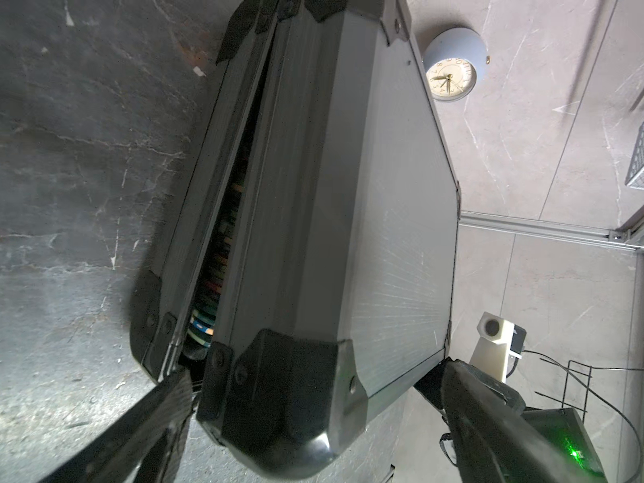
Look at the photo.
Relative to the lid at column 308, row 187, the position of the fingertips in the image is lower.
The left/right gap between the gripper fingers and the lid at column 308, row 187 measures 0.3 centimeters to the left.
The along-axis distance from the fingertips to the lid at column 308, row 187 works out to 3.5 centimeters.
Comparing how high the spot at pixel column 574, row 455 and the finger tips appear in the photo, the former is lower.
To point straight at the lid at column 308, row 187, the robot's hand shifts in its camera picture up.
